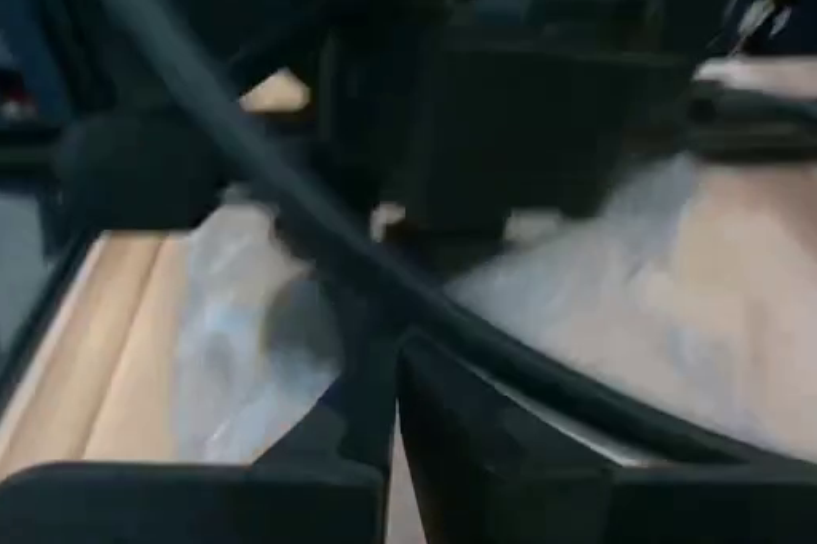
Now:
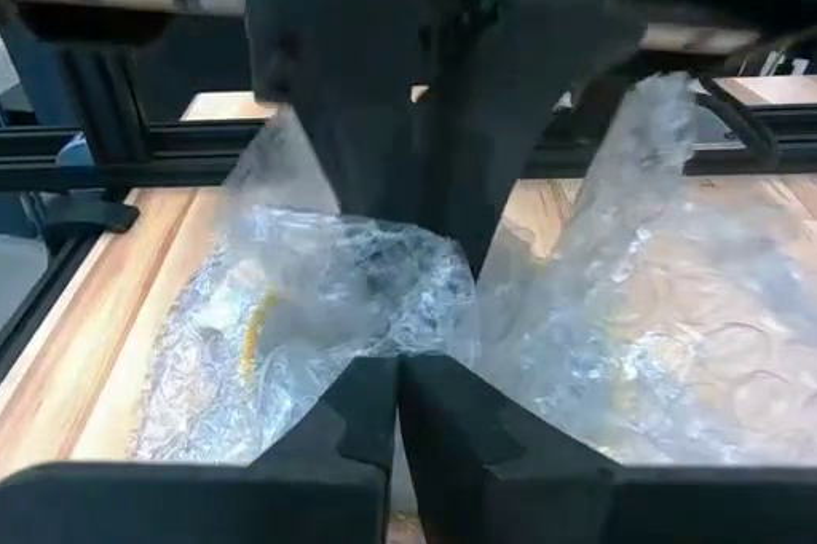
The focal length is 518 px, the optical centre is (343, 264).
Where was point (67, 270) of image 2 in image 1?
[74, 265]
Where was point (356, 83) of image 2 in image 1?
moved
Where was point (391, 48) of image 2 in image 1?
moved
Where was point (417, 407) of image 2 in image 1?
on the gripper
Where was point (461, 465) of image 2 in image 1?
on the gripper
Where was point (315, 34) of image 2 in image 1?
moved
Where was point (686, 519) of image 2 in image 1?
on the gripper
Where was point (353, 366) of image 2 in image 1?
on the gripper
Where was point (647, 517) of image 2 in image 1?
on the gripper
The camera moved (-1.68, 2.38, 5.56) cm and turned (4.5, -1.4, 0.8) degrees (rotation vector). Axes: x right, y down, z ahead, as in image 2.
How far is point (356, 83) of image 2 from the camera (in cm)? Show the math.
Same point in image 1: it moved, so can't triangulate
Depth by eye ≈ 11.3 cm
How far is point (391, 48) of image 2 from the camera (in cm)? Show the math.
Same point in image 1: it moved, so can't triangulate
Depth by eye ≈ 11.0 cm
